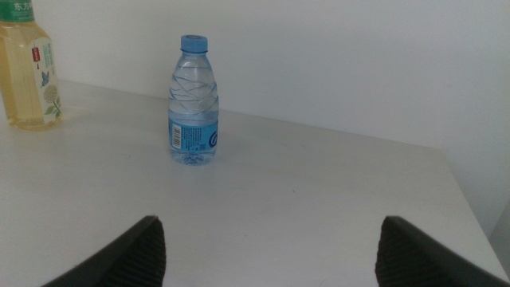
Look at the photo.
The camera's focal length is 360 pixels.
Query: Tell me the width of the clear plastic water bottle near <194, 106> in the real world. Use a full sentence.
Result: The clear plastic water bottle near <194, 106> has a width of 0.060 metres.
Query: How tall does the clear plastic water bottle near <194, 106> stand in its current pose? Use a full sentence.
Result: In this pose, the height of the clear plastic water bottle near <194, 106> is 0.160 metres.
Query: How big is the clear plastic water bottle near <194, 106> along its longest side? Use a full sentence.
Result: Taking its longest dimension, the clear plastic water bottle near <194, 106> measures about 0.164 metres.
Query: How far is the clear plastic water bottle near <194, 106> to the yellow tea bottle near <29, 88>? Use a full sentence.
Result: Between the clear plastic water bottle near <194, 106> and the yellow tea bottle near <29, 88>, the distance is 0.235 metres.
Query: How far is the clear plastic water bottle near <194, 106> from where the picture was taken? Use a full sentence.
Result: Measured from the camera, the clear plastic water bottle near <194, 106> is 0.442 metres away.
